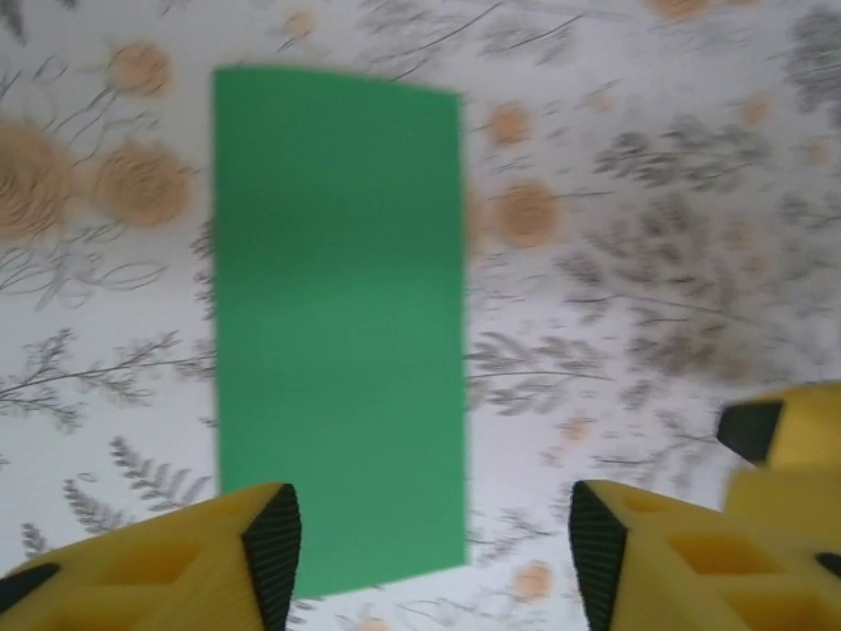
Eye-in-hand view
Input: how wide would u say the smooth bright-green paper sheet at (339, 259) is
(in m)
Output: 0.094 m.
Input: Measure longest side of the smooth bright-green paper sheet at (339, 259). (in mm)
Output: 200 mm.
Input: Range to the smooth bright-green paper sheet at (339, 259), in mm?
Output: 196 mm.
